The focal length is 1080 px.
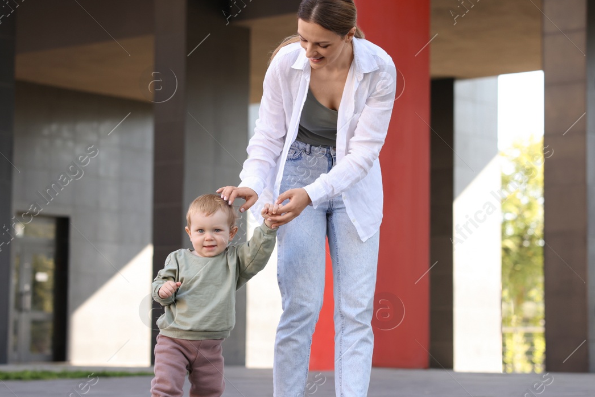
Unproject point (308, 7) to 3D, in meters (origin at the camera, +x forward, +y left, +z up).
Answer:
(3.85, -0.04, 0.68)

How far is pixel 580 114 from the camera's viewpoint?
1208 centimetres

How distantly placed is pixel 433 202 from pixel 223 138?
20.7ft

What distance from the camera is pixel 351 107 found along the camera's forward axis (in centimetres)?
402

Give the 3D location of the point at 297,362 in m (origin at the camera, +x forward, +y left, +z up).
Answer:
(4.03, 0.00, -0.61)

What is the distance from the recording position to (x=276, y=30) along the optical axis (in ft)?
52.9

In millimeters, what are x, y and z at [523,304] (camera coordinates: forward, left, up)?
(48823, -10195, -4785)

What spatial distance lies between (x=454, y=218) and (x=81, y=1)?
7920 mm

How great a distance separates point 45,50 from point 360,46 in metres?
14.4

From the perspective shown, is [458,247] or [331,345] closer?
[331,345]

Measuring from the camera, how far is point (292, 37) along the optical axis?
4.32 meters

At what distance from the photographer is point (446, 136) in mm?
20322

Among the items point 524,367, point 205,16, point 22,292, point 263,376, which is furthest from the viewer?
point 524,367

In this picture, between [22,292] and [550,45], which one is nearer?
[550,45]

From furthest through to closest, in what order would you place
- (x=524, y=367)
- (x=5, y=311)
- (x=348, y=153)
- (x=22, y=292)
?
(x=524, y=367)
(x=22, y=292)
(x=5, y=311)
(x=348, y=153)

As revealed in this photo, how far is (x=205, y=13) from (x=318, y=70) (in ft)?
37.3

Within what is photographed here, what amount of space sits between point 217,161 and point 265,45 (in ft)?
9.74

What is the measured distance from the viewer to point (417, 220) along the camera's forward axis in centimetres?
1136

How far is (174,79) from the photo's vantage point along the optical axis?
48.5 feet

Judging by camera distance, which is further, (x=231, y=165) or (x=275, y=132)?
(x=231, y=165)

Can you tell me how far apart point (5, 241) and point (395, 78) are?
948 cm

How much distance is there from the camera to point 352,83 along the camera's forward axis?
4017 millimetres

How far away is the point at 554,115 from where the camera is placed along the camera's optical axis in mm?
12212
